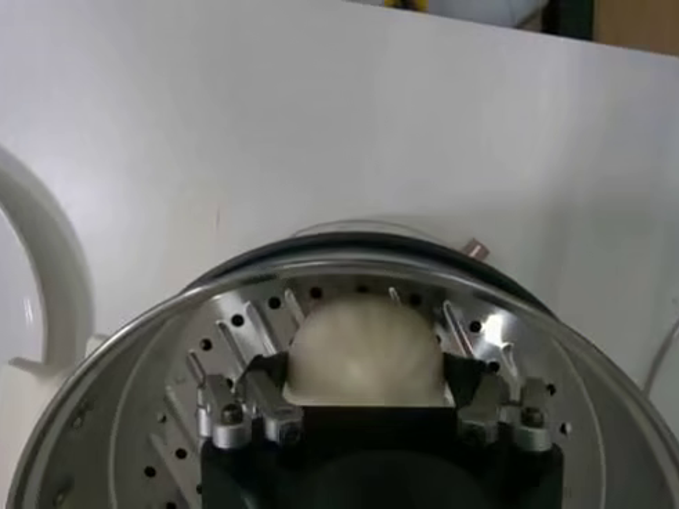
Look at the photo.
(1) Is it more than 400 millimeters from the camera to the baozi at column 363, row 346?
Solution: No.
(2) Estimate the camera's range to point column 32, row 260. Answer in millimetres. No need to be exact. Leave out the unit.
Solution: 379
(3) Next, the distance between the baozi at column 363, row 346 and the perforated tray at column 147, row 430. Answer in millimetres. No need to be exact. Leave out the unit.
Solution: 136
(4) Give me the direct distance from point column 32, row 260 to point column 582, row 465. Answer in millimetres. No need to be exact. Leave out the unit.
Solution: 424
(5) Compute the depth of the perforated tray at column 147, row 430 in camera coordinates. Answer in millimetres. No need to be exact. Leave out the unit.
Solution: 260
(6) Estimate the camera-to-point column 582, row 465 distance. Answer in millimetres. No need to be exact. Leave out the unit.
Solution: 247
